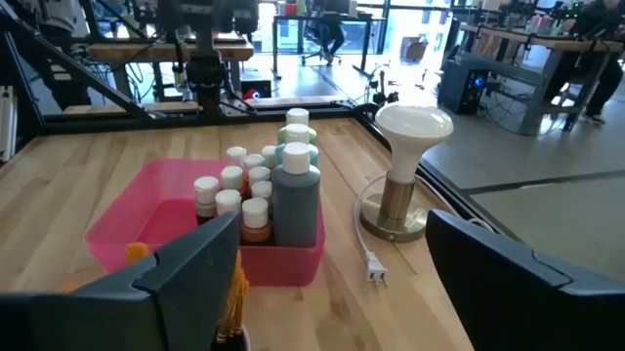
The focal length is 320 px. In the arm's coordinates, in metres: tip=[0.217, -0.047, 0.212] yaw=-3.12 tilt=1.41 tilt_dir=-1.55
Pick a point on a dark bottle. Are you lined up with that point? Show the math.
Dark bottle: at (296, 175)
Where the gripper would land if lowered vertically: below the picture
Gap right in the picture ≈ -0.023 m
Gap up in the picture ≈ 0.181 m
Picture right, in the arm's axes = (cos(yaw), sin(yaw)) = (cos(-3.12), sin(-3.12)) = (-1.000, -0.022)
Picture up, in the arm's axes = (-sin(yaw), cos(yaw)) = (0.022, -1.000)
Move = gap right × picture right + gap up × picture up = -0.023 × (-1.000, -0.022) + 0.181 × (0.022, -1.000) = (0.027, -0.180) m
Target = tip + move = (0.217, -0.047) + (0.027, -0.180) = (0.244, -0.227) m
Length of the move = √(0.027² + (-0.180)²) = 0.182 m
Lined up (within 0.02 m)? 0.182 ≥ 0.02, so no
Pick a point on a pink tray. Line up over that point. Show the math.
Pink tray: at (148, 217)
Where the gripper would land if lowered vertically: below the picture
Gap right in the picture ≈ -0.240 m
Gap up in the picture ≈ 0.277 m
Picture right, in the arm's axes = (cos(yaw), sin(yaw)) = (cos(-3.12), sin(-3.12)) = (-1.000, -0.022)
Picture up, in the arm's axes = (-sin(yaw), cos(yaw)) = (0.022, -1.000)
Move = gap right × picture right + gap up × picture up = -0.240 × (-1.000, -0.022) + 0.277 × (0.022, -1.000) = (0.246, -0.272) m
Target = tip + move = (0.217, -0.047) + (0.246, -0.272) = (0.463, -0.319) m
Length of the move = √(0.246² + (-0.272)²) = 0.367 m
Already lined up (within 0.02 m)? 0.367 ≥ 0.02, so no
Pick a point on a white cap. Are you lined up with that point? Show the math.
White cap: at (296, 154)
Where the gripper would land if lowered vertically: below the picture
Gap right in the picture ≈ -0.023 m
Gap up in the picture ≈ 0.182 m
Picture right, in the arm's axes = (cos(yaw), sin(yaw)) = (cos(-3.12), sin(-3.12)) = (-1.000, -0.022)
Picture up, in the arm's axes = (-sin(yaw), cos(yaw)) = (0.022, -1.000)
Move = gap right × picture right + gap up × picture up = -0.023 × (-1.000, -0.022) + 0.182 × (0.022, -1.000) = (0.027, -0.181) m
Target = tip + move = (0.217, -0.047) + (0.027, -0.181) = (0.244, -0.228) m
Length of the move = √(0.027² + (-0.181)²) = 0.183 m
Lined up (within 0.02 m)? 0.183 ≥ 0.02, so no
